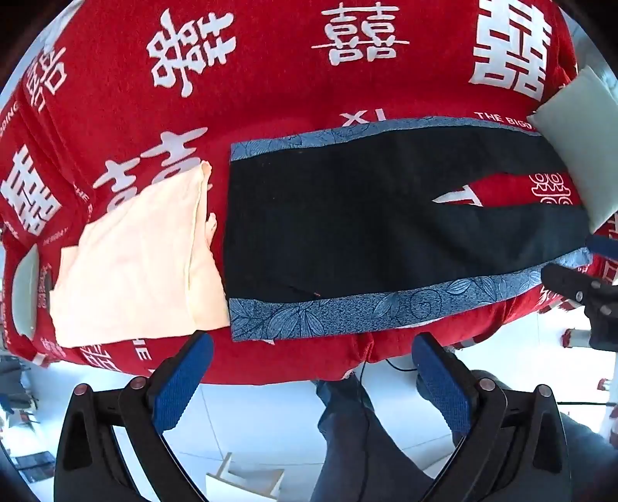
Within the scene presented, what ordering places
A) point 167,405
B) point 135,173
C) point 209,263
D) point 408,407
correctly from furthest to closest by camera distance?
point 408,407
point 135,173
point 209,263
point 167,405

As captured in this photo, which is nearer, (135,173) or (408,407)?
(135,173)

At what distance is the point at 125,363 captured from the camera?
0.315 metres

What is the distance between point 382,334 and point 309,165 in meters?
0.233

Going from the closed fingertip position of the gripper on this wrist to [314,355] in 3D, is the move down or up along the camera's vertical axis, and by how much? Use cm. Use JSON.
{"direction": "down", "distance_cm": 7.5}

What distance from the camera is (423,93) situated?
0.312 meters

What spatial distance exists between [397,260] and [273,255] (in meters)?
0.138

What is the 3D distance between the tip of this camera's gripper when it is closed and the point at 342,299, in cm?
12.2

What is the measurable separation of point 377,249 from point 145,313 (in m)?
0.341

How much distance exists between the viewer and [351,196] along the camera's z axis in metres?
0.280

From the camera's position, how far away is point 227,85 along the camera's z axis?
28.4cm

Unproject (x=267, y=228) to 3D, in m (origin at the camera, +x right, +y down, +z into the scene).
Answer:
(-0.052, -0.042, 0.282)

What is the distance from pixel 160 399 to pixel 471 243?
0.307m

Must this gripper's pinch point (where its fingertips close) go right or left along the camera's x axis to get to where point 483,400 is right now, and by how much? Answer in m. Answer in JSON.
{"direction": "right", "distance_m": 0.057}

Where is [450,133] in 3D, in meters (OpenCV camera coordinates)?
(0.216, -0.200, 0.282)

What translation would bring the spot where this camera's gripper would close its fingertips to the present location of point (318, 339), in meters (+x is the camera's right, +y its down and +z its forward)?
(0.009, 0.051, 0.130)

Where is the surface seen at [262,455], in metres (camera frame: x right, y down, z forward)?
(-0.196, 0.784, 0.729)

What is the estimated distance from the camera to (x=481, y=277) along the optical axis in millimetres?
223

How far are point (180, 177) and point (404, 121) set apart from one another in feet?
1.206

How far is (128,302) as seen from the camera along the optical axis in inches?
12.13

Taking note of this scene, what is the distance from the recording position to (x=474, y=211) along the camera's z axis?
0.247 meters

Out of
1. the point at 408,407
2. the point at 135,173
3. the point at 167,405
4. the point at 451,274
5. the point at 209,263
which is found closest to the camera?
the point at 167,405

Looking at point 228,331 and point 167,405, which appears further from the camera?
point 228,331

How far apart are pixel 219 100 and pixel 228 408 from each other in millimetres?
965

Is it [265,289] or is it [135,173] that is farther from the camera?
[135,173]

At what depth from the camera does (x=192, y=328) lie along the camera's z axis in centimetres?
27.5

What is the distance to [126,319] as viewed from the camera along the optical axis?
0.304m
